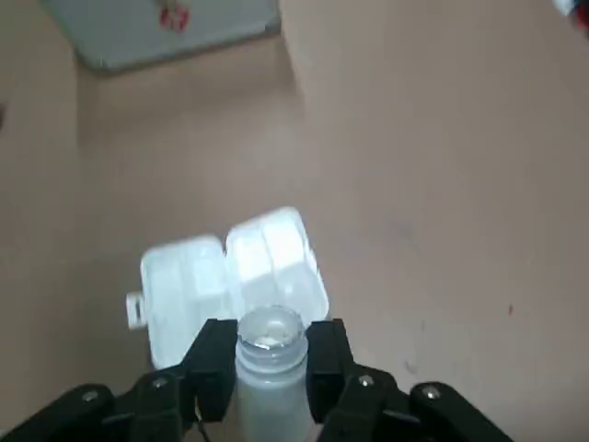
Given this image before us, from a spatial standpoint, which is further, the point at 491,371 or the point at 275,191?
the point at 275,191

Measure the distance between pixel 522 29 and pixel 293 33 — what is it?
11.06 inches

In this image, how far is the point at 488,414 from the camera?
282mm

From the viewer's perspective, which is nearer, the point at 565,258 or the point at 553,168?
the point at 565,258

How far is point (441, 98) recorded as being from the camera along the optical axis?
0.401 meters

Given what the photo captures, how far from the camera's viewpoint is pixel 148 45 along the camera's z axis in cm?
42.7

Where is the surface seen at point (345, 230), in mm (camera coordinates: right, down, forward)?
(47, 6, 350)

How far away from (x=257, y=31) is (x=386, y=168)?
0.817ft

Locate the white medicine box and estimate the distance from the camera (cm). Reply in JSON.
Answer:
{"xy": [230, 275], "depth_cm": 32.6}

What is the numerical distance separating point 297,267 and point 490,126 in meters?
0.261

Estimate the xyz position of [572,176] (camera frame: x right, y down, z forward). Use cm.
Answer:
(27.6, -4.8, 35.3)

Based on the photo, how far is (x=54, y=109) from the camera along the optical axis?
0.439 meters

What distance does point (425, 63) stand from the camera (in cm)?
42.1

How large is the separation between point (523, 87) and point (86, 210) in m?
0.501

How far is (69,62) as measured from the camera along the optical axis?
469 millimetres

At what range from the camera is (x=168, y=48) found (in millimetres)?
438

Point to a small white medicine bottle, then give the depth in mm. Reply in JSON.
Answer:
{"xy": [271, 366], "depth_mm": 122}

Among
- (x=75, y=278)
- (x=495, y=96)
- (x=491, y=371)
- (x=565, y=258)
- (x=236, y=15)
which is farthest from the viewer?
(x=236, y=15)

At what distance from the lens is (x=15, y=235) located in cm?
37.6
